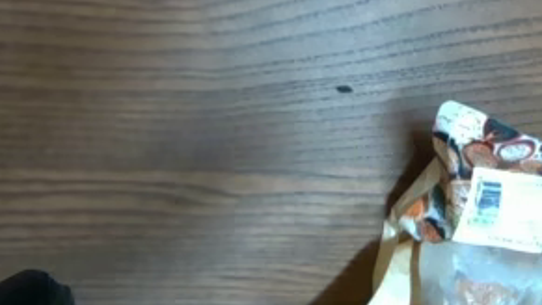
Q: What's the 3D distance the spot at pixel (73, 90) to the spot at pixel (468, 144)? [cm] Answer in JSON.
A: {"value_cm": 19.1}
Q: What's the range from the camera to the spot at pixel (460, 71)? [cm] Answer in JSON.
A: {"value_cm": 32.2}
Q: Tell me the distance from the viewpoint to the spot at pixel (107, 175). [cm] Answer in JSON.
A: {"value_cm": 31.5}
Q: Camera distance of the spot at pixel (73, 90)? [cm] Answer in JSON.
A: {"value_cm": 30.7}
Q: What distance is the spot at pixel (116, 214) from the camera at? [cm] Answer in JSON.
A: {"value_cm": 31.8}
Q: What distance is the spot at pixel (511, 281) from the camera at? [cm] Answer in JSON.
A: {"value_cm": 30.2}
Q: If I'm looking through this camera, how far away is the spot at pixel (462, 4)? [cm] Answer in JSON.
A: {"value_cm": 31.7}
